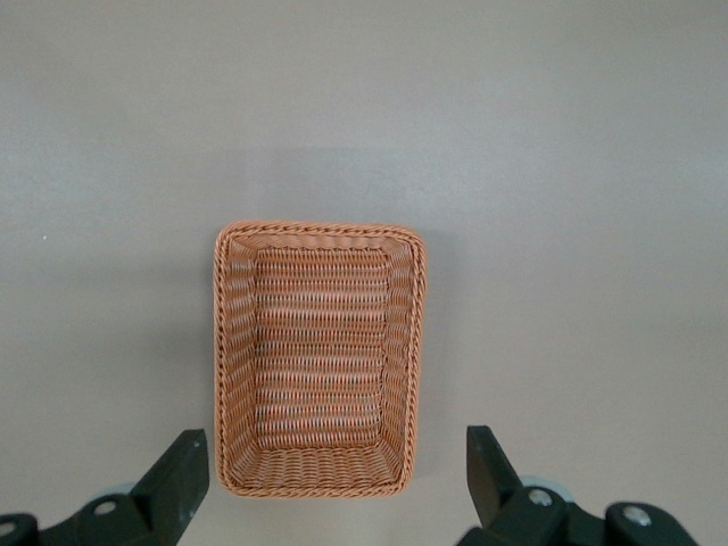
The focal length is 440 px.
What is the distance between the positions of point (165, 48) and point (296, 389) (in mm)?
453

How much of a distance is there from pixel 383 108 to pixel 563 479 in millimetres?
570

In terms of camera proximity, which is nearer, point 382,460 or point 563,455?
point 382,460

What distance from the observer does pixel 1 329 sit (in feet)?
1.815

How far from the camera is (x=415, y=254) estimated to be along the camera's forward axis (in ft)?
1.687

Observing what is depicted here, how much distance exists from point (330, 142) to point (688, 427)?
2.103ft

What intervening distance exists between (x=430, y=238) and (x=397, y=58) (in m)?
0.226

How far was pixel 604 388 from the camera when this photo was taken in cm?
61.1

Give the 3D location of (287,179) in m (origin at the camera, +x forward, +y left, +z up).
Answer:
(0.551, 0.100, 0.120)

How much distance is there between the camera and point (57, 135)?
0.529 m

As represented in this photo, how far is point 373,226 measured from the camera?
50.8 cm

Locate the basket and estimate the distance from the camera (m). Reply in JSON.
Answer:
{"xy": [320, 360], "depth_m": 0.581}

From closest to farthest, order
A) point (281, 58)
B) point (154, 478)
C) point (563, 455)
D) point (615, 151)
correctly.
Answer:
1. point (154, 478)
2. point (281, 58)
3. point (615, 151)
4. point (563, 455)

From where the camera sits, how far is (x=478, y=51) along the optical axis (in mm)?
543

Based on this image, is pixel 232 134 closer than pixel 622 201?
Yes

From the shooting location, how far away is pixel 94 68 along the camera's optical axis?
52.2 centimetres

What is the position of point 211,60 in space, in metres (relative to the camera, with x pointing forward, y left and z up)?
(0.528, 0.188, 0.259)

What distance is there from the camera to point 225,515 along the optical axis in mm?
601
